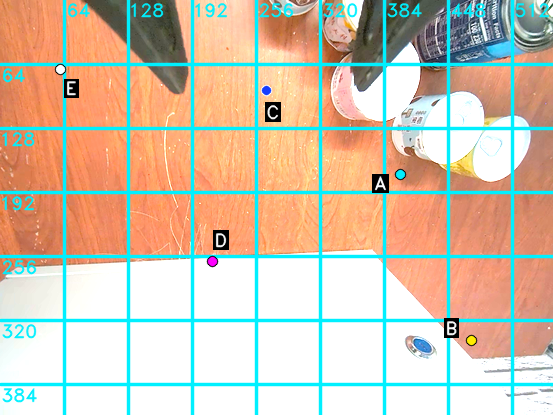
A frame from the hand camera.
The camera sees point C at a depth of 0.290 m.
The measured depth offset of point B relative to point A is 0.167 m.
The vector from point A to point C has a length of 0.228 m.
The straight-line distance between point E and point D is 0.276 m.
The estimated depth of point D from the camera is 0.345 m.
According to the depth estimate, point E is 0.252 m from the camera.
